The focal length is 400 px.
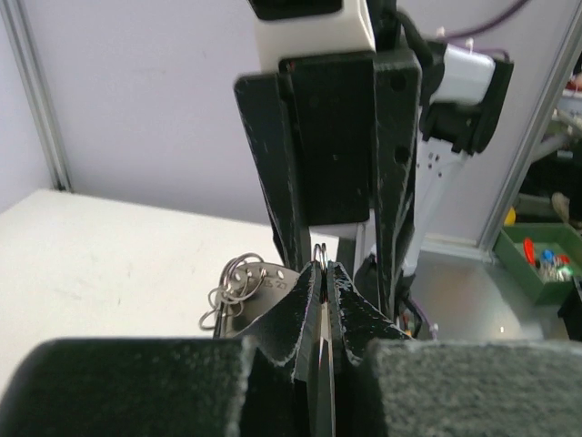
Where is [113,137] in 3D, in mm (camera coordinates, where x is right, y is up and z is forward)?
(-385, 177, 902)

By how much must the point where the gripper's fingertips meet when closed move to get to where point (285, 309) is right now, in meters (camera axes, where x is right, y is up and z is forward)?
(-0.015, -0.002, -0.051)

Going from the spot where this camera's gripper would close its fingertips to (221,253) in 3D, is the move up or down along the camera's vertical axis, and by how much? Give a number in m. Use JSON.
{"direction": "down", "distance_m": 0.050}

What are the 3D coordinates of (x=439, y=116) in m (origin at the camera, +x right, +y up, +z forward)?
(0.190, 0.131, 0.488)

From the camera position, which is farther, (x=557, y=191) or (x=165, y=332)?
(x=557, y=191)

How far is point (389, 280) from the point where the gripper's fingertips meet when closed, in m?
0.060

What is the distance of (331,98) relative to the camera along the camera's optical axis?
19.0cm

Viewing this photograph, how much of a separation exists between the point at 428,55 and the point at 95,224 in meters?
0.761

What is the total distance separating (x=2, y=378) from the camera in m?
0.562

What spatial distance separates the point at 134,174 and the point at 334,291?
92.2 cm

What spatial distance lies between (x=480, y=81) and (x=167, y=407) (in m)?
0.526

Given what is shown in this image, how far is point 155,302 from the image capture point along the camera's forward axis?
0.689 meters

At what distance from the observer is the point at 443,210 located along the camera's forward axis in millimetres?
851

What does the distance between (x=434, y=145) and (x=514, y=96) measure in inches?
12.54

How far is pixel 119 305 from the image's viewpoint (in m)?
0.680

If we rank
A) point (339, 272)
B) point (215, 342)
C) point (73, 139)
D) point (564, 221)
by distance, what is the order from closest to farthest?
point (215, 342) < point (339, 272) < point (73, 139) < point (564, 221)

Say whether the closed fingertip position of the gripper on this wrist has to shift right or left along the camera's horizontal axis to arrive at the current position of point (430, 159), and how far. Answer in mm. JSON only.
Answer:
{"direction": "right", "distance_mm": 175}

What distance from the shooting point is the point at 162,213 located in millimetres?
900

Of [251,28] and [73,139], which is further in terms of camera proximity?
[73,139]

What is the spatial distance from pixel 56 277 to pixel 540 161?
8.283 feet

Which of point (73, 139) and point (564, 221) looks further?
point (564, 221)

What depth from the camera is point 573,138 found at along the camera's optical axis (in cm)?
196.4

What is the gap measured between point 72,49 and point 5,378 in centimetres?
59.7

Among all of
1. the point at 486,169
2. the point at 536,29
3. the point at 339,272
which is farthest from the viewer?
the point at 486,169

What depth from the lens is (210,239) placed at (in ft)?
2.737

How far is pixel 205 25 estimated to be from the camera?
736mm

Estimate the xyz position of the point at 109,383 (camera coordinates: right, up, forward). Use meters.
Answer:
(-0.014, -0.013, 0.033)
